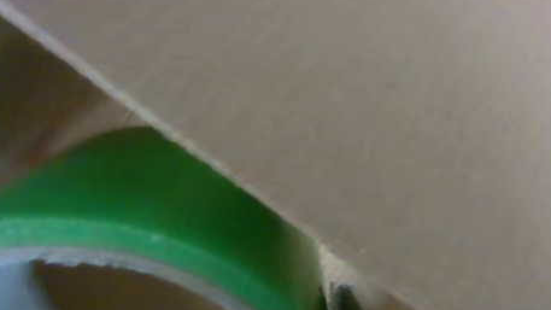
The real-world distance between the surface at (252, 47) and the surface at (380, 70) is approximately 2 centimetres.
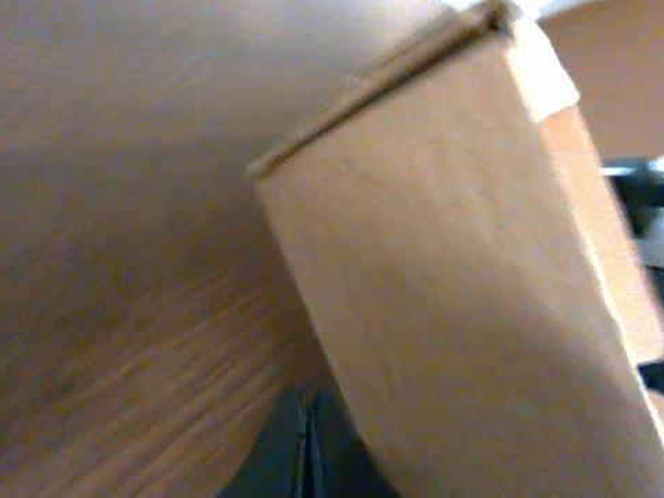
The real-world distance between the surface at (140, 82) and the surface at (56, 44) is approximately 3 centimetres.
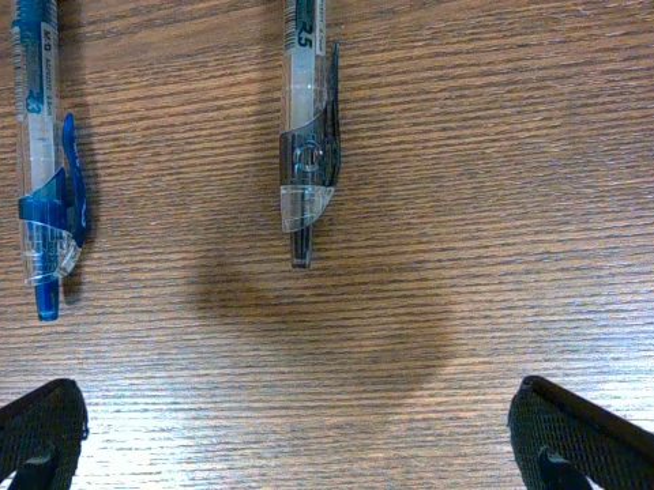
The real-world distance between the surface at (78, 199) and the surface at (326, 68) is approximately 7 centimetres.
